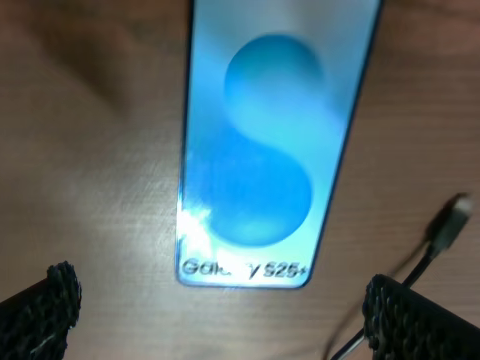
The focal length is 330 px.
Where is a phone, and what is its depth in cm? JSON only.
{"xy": [280, 49], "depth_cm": 13.2}
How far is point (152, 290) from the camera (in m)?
0.19
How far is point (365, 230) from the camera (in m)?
0.18
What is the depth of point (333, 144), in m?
0.15
